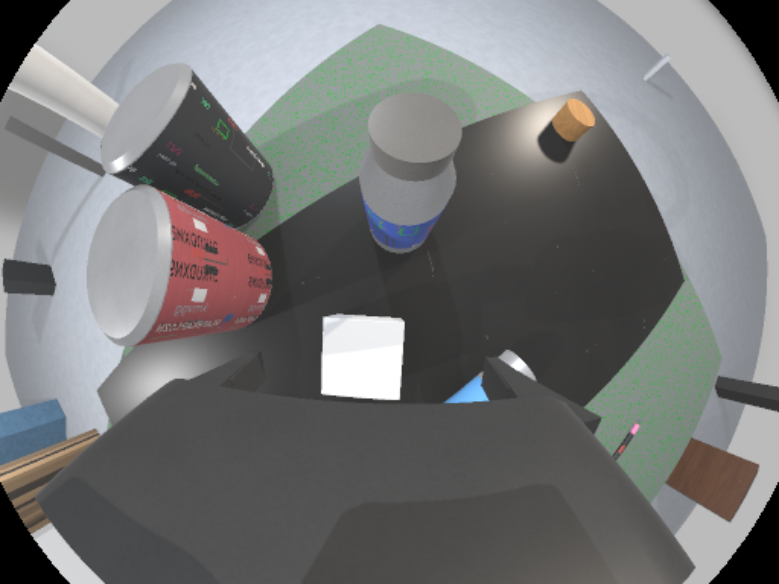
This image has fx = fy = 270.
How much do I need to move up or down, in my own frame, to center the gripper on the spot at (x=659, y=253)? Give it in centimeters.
Up: 6.2 cm.

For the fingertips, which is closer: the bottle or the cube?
The cube.

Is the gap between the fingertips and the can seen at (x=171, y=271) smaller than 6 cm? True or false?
False.

